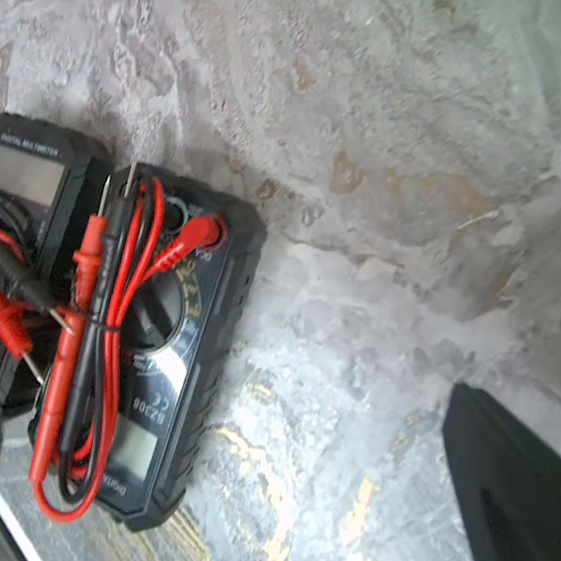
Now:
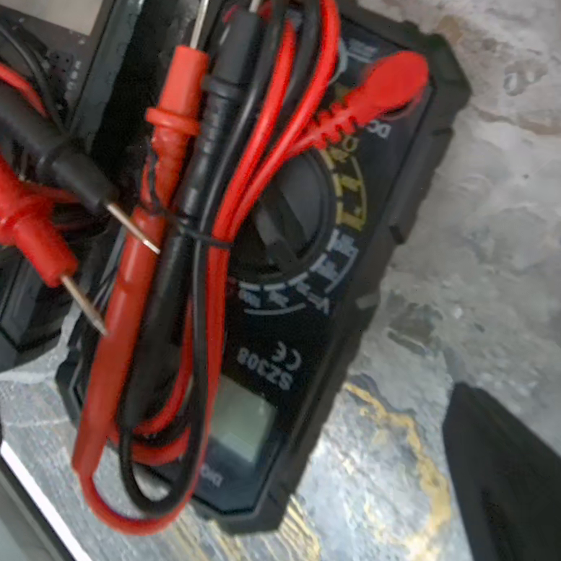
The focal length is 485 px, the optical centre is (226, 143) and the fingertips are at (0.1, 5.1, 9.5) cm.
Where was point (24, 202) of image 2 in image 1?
[5, 310]
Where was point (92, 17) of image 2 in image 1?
[52, 196]
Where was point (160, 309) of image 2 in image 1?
[82, 373]
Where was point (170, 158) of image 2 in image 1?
[85, 280]
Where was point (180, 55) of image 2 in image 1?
[91, 221]
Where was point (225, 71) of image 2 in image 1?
[111, 230]
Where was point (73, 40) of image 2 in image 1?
[41, 210]
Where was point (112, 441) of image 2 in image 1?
[55, 461]
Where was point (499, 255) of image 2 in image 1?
[308, 332]
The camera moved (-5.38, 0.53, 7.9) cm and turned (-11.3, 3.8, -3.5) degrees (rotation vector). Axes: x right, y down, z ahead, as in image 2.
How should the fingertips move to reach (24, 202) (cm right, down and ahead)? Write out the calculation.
In image 1: (5, 310)
Lens distortion: small
With the camera's turn undone = (5, 310) rotated by (11.3, -3.8, 3.5) degrees = (-31, 198)
Parallax in x = -31 − 24 = -55 px
Pixels from centre = -31 − 226 = -257 px
Depth = (focal length × move right − pixels from centre × move ahead) ÷ parallax = (485 × (-5.38) − (-257) × 7.9) ÷ (-55) = (-2609.3 − (-2030.3)) ÷ (-55) = -579 ÷ (-55) = 10.5 cm
Right of the camera = (x − centre x) × depth ÷ focal length = (24 − 226) × 10.5 ÷ 485 = -4.4 cm
Down from the camera = (y − centre y) × depth ÷ focal length = (202 − 143) × 10.5 ÷ 485 = 1.3 cm
Offset = (right, down, depth) − fingertips = (-4.4, 1.3, 10.5) − (0.1, 5.1, 9.5) = (-4.5, -3.8, 1.0) cm
Between the fingers? no
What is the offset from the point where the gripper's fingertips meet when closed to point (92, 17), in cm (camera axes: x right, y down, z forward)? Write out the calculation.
In image 1: (52, 196)
Lens distortion: small
With the camera's turn undone = (52, 196) rotated by (11.3, -3.8, 3.5) degrees = (15, 88)
Parallax in x = 15 − 92 = -77 px
Pixels from centre = 15 − 226 = -211 px
Depth = (focal length × move right − pixels from centre × move ahead) ÷ parallax = (485 × (-5.38) − (-211) × 7.9) ÷ (-77) = (-2609.3 − (-1666.9)) ÷ (-77) = -942.4 ÷ (-77) = 12.2 cm
Right of the camera ≈ -3.4 cm
Down from the camera ≈ -2.9 cm
Offset = (right, down, depth) − fingertips = (-3.4, -2.9, 12.2) − (0.1, 5.1, 9.5) = (-3.5, -8.0, 2.7) cm
Between the fingers? no
